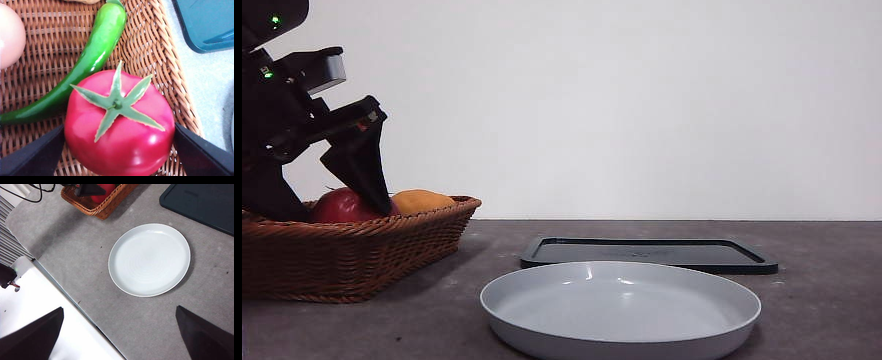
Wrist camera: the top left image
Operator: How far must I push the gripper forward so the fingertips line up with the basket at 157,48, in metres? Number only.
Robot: 0.052
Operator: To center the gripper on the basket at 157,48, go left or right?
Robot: right
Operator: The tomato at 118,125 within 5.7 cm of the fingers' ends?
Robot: Yep.
